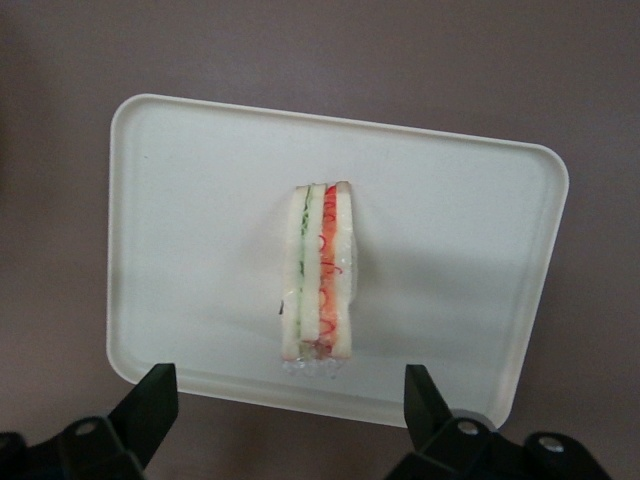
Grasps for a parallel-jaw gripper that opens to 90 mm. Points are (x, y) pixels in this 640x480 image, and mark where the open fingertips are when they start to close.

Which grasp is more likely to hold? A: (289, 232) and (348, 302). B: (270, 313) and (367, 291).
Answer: B

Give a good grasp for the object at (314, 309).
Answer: [[273, 268], [364, 269]]

